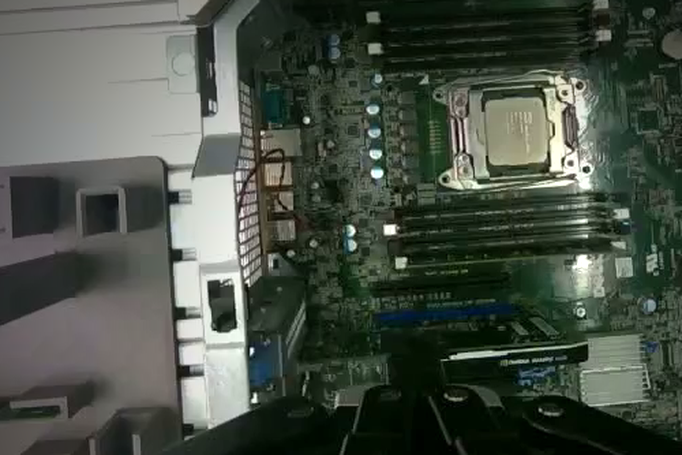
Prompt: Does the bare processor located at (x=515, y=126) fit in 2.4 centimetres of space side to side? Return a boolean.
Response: false

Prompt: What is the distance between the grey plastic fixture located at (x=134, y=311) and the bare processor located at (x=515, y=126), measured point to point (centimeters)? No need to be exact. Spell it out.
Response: twenty-eight centimetres

